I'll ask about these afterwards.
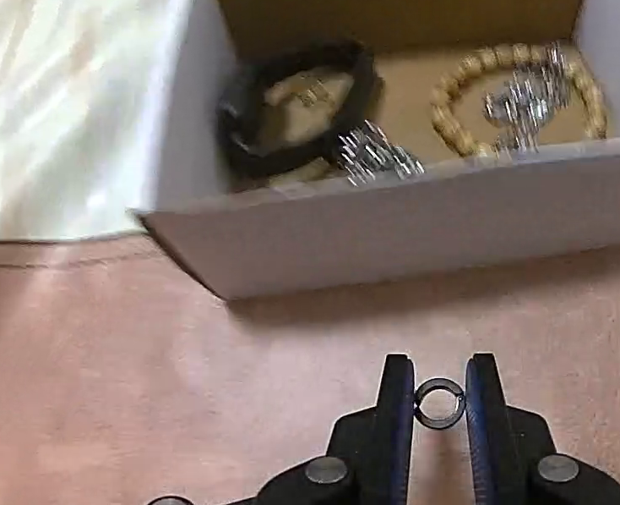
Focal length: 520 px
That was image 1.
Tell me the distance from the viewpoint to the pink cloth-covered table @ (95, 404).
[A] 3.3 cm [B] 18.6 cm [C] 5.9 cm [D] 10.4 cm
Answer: [B]
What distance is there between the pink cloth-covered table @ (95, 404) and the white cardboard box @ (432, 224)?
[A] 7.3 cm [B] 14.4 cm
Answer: [B]
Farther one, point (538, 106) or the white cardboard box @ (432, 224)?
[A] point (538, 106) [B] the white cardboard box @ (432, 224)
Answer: [A]
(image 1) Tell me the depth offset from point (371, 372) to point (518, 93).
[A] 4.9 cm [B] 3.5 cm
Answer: [B]
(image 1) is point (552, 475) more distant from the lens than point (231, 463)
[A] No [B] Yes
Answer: [A]
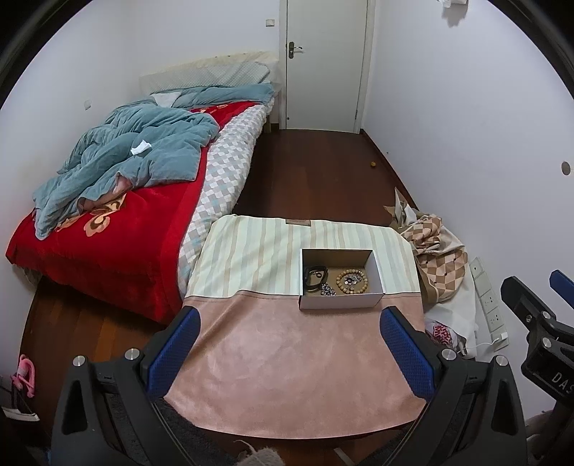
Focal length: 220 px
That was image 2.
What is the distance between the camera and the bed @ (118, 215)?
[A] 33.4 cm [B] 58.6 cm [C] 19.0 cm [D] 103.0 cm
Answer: [B]
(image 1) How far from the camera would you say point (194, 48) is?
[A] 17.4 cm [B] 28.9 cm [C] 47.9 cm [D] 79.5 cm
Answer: [A]
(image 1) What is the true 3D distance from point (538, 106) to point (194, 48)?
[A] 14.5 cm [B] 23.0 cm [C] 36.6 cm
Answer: [A]
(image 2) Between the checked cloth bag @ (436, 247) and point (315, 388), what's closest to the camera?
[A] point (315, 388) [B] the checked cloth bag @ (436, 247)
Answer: [A]
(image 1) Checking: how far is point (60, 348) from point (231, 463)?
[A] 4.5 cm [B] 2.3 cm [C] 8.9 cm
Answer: [C]
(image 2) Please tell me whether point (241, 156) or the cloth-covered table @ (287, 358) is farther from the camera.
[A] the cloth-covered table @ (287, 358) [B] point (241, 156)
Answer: [B]
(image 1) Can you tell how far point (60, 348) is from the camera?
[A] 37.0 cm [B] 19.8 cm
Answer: [B]
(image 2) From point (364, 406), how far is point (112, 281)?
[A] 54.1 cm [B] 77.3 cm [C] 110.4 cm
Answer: [B]
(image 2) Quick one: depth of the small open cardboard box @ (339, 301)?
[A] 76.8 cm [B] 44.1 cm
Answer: [B]
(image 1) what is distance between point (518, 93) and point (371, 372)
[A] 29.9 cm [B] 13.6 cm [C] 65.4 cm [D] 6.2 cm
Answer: [B]
